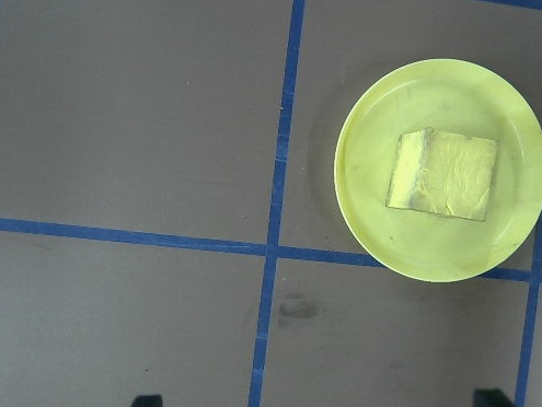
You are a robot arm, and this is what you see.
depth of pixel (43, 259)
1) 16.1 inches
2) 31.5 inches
1)
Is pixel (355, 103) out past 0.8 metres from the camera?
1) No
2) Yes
1)
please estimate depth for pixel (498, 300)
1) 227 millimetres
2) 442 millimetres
2)
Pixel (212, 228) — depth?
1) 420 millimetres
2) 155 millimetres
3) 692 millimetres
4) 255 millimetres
1)
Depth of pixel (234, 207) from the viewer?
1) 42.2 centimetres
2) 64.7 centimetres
1)
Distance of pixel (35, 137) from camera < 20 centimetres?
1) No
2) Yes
1)
